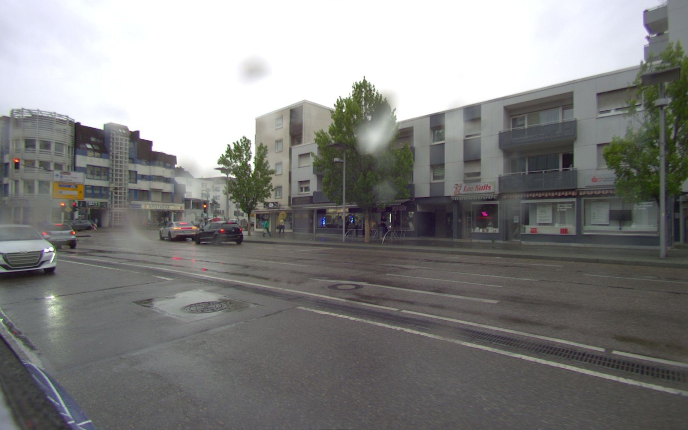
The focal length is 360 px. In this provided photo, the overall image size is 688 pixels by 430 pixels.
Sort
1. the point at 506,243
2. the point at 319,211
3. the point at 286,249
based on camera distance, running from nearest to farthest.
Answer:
1. the point at 286,249
2. the point at 506,243
3. the point at 319,211

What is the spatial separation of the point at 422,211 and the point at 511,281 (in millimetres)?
19749

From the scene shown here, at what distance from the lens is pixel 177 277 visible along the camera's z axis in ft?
32.5

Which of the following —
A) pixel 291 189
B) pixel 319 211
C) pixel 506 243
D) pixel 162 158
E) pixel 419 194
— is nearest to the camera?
pixel 506 243

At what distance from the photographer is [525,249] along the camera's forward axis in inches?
872

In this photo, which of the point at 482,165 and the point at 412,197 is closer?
the point at 482,165

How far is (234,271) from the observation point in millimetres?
11006

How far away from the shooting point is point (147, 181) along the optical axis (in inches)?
2761

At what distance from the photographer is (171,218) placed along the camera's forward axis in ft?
244

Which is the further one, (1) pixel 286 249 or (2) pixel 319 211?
(2) pixel 319 211

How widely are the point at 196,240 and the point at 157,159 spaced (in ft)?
183

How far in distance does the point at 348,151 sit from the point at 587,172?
15.0 metres

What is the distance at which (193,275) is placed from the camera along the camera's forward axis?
10.1 m

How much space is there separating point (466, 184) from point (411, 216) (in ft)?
16.3

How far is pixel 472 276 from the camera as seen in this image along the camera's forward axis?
967cm

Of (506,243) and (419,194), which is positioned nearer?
(506,243)

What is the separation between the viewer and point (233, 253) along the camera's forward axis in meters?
17.9

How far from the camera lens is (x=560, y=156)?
21722 mm

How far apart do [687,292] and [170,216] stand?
79.3 metres

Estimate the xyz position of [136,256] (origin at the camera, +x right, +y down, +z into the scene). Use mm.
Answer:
(-10200, 2076, 18033)

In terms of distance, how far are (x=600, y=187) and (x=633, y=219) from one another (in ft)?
7.14

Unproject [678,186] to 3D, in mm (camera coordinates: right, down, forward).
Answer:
(12500, -993, 13166)

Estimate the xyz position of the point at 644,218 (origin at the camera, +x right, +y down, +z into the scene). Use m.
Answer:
(15.78, 0.21, 18.45)
